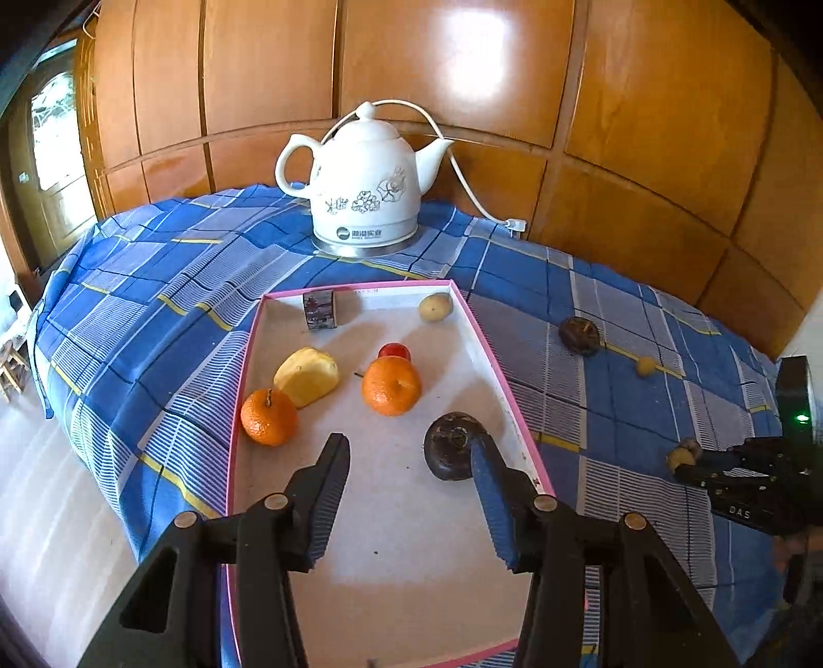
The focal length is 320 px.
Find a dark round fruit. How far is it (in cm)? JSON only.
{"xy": [450, 447], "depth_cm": 18.8}
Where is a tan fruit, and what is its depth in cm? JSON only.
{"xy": [435, 307], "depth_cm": 29.0}
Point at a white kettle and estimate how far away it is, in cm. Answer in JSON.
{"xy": [362, 180], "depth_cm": 32.1}
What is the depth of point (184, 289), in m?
0.31
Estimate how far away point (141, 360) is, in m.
0.24
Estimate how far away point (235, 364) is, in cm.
24.0
